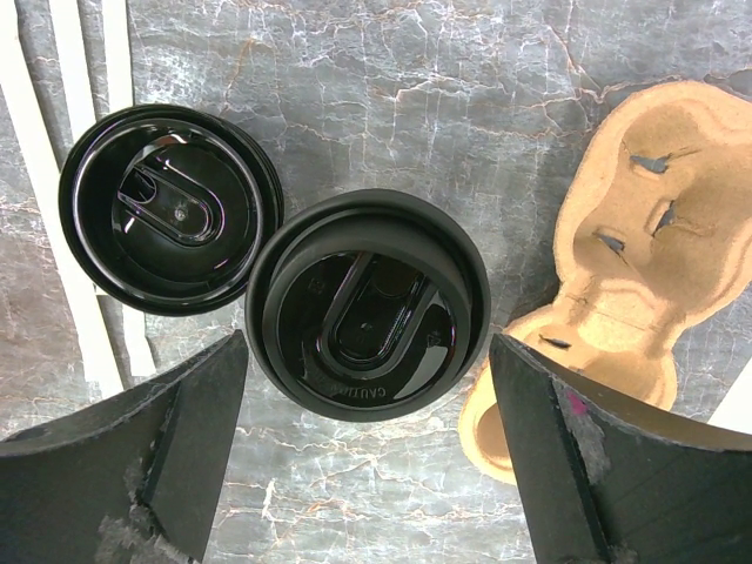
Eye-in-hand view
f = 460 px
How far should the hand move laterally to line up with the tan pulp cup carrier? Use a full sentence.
Laterally, the tan pulp cup carrier lies away from the gripper tips by 16.0 cm to the right.
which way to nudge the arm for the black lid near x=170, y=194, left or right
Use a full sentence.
The black lid near x=170, y=194 lies to the gripper's left.
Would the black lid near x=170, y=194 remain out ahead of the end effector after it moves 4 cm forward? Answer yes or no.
Yes.
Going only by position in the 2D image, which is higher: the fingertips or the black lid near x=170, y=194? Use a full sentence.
In the 2D image, the black lid near x=170, y=194 appears higher than the fingertips.
